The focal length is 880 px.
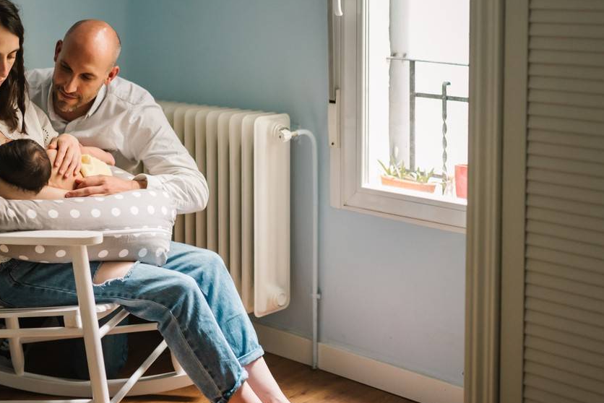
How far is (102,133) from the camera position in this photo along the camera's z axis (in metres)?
2.31

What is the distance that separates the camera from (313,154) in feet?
8.27

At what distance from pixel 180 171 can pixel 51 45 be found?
743 mm

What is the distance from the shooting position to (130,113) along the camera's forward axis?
2.33 m

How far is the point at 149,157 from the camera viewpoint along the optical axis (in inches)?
91.4

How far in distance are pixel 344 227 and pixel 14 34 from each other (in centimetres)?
106

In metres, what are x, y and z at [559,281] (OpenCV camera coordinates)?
(0.45, 0.14, 1.58)

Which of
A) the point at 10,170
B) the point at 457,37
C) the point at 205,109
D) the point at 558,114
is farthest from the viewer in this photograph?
the point at 205,109

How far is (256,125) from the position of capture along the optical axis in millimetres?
2434

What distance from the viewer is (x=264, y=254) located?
2.52 m

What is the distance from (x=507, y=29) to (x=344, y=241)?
1.08 meters

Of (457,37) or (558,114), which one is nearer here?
(558,114)

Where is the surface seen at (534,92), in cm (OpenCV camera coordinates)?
(40, -19, 156)

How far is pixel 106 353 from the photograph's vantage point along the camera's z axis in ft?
8.13

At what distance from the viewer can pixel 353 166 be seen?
2449 mm

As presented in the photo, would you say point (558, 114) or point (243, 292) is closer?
point (558, 114)

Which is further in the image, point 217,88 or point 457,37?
point 217,88

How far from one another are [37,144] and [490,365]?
1.05 m

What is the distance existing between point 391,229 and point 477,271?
745 millimetres

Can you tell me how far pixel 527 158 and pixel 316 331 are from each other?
1.19m

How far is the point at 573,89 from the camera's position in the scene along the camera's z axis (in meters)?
1.50

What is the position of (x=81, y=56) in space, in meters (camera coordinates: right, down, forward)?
(-0.55, -0.36, 2.15)

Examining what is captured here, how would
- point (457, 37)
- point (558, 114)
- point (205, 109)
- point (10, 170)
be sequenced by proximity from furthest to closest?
point (205, 109) → point (457, 37) → point (10, 170) → point (558, 114)
